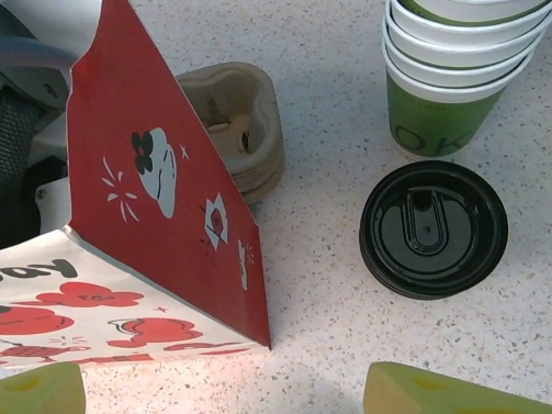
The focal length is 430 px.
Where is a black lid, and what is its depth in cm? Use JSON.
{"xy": [432, 231], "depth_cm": 29.7}
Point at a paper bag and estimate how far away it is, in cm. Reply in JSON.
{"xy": [143, 269], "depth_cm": 14.0}
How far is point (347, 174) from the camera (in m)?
0.377
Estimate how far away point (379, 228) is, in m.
0.304
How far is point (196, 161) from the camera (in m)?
0.213
